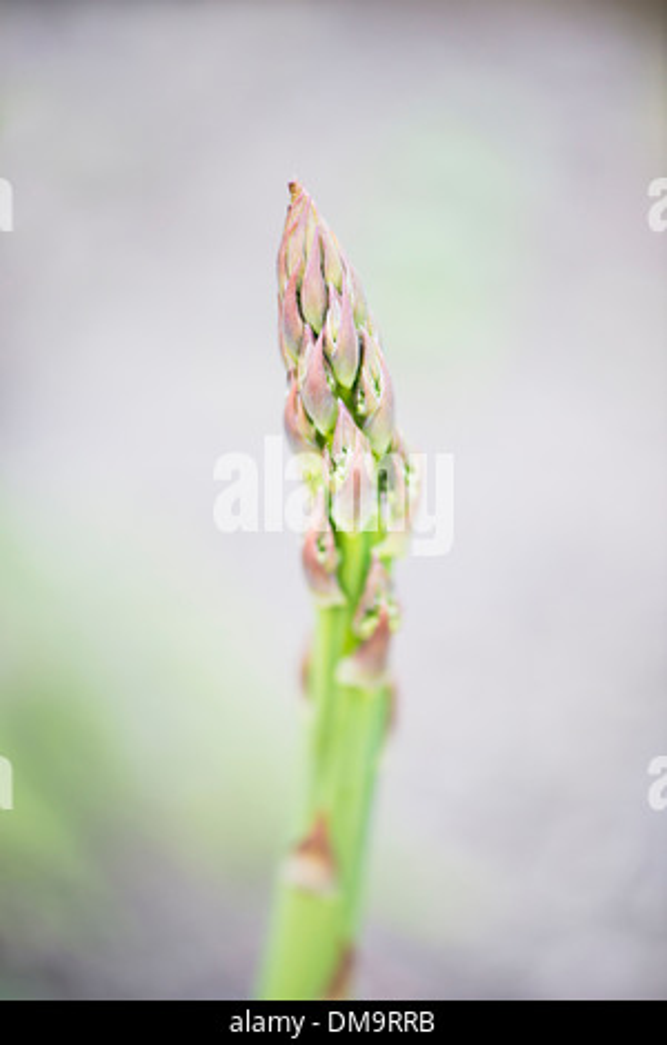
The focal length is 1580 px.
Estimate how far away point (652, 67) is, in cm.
27.6
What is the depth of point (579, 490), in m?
0.274
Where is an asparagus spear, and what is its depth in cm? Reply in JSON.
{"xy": [341, 596], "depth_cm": 20.6}
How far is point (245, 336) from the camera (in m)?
0.271
